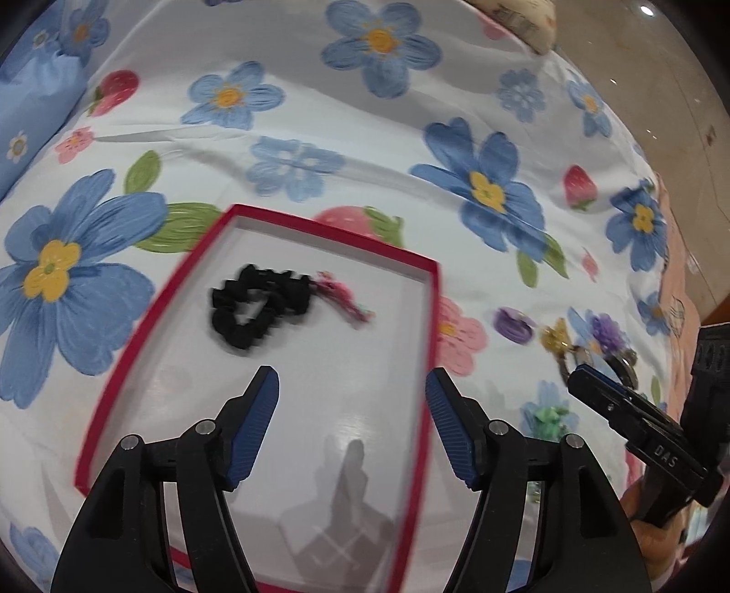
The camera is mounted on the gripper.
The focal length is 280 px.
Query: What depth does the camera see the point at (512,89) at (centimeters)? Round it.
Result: 33 cm
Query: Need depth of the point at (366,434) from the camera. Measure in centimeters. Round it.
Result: 18 cm
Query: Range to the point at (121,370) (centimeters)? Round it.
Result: 14 cm
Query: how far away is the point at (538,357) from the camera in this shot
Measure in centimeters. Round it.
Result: 26 cm
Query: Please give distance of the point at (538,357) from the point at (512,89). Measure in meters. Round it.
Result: 0.45 m
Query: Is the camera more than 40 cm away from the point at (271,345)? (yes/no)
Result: no
